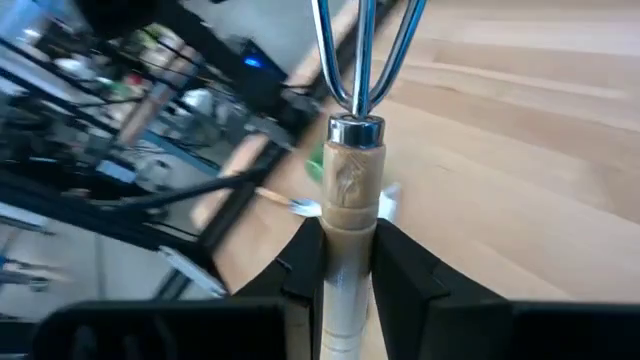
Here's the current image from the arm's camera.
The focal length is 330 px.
depth to the spot at pixel <240, 228> - 70 centimetres
range the spot at pixel <258, 134> to the spot at pixel <77, 75> - 183 centimetres
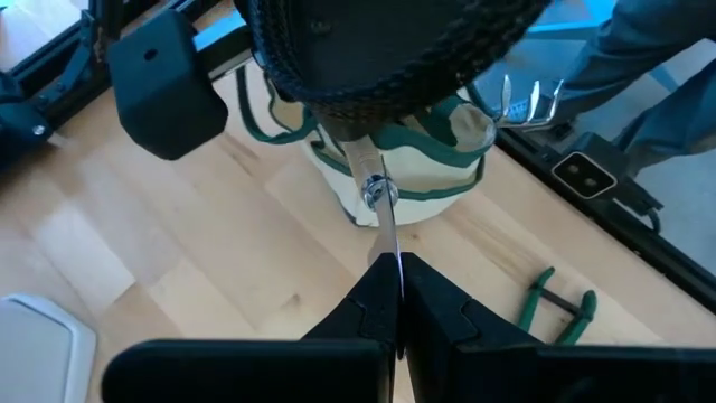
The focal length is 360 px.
depth to the spot at pixel <6, 260> - 34 centimetres
range the spot at pixel <341, 307> to the spot at pixel <516, 77> - 141 centimetres
